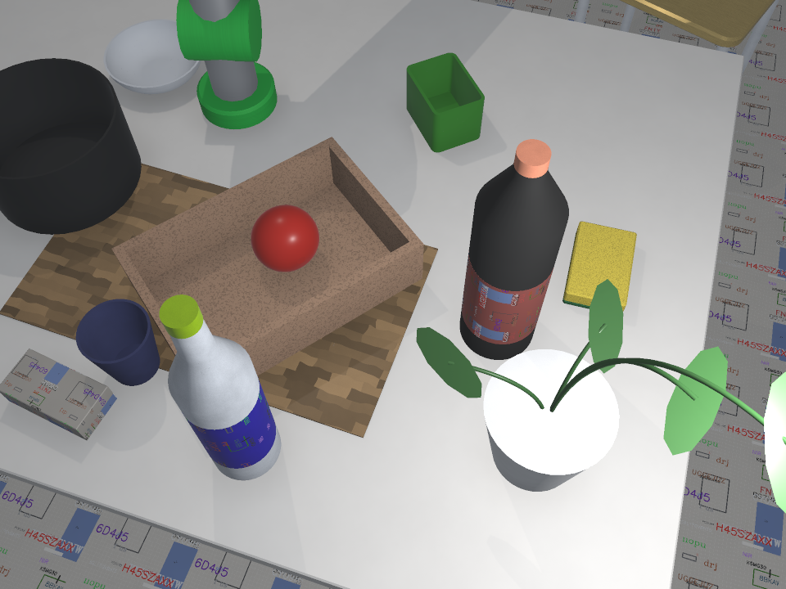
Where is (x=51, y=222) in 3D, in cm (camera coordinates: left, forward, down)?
(43.0, 98.1, -9.1)

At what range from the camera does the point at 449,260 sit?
3.216 ft

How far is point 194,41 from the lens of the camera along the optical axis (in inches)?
38.55

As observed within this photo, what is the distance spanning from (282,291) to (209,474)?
0.774ft

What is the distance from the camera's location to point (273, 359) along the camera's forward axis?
89.2 cm

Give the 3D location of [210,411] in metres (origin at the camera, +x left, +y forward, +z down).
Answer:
(0.158, 0.677, 0.102)

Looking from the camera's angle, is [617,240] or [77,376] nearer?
[77,376]

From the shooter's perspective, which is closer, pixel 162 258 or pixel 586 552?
pixel 586 552

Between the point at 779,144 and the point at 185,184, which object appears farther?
the point at 779,144

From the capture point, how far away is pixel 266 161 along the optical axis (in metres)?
1.067

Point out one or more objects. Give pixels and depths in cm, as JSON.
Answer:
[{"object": "sponge", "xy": [599, 263], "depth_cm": 94.5}, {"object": "box", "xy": [57, 393], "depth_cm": 85.5}]

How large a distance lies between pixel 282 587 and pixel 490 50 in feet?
3.850

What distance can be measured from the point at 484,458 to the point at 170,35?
0.781 meters

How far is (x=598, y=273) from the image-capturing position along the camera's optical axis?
93.7 cm

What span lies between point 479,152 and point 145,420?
555 mm

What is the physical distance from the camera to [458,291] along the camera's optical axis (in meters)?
0.957

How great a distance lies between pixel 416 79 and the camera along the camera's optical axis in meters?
1.079

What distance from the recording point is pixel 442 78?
1.098 metres
